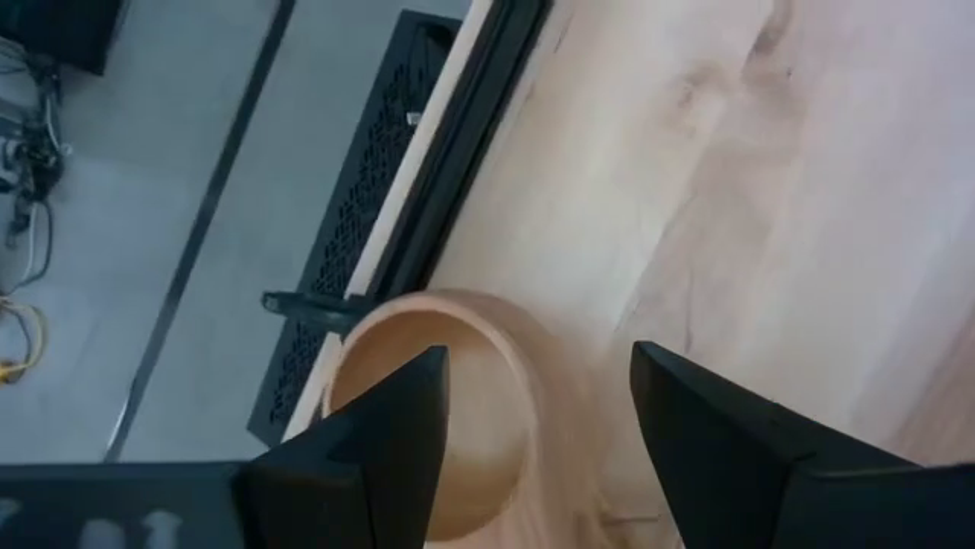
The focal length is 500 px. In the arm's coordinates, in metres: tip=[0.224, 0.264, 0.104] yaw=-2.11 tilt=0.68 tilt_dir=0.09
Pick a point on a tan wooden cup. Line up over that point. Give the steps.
Tan wooden cup: at (491, 412)
Where the gripper would land: (630, 368)
Gap right in the picture ≈ -0.064 m
Gap up in the picture ≈ -0.021 m
Picture right, in the arm's axes = (cos(yaw), sin(yaw)) = (cos(-2.11), sin(-2.11)) = (-0.513, -0.858)
Picture up, in the arm's axes = (-sin(yaw), cos(yaw)) = (0.858, -0.513)
Move = gap right * picture right + gap up * picture up = -0.064 * (-0.513, -0.858) + (-0.021) * (0.858, -0.513) = (0.015, 0.066) m
Goal = tip + move = (0.224, 0.264) + (0.015, 0.066) = (0.239, 0.330) m
Length of the move = sqrt(0.015^2 + 0.066^2) = 0.068 m
Already lined up (within 0.02 m)? 0.068 >= 0.02, so no
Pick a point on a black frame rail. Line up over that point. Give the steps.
Black frame rail: at (456, 145)
Where the gripper would land: (630, 368)
Gap right in the picture ≈ -0.076 m
Gap up in the picture ≈ 0.108 m
Picture right, in the arm's axes = (cos(yaw), sin(yaw)) = (cos(-2.11), sin(-2.11)) = (-0.513, -0.858)
Picture up, in the arm's axes = (-sin(yaw), cos(yaw)) = (0.858, -0.513)
Move = gap right * picture right + gap up * picture up = -0.076 * (-0.513, -0.858) + 0.108 * (0.858, -0.513) = (0.132, 0.010) m
Goal = tip + move = (0.224, 0.264) + (0.132, 0.010) = (0.356, 0.274) m
Length of the move = sqrt(0.132^2 + 0.010^2) = 0.132 m
Already lined up (within 0.02 m)? 0.132 >= 0.02, so no
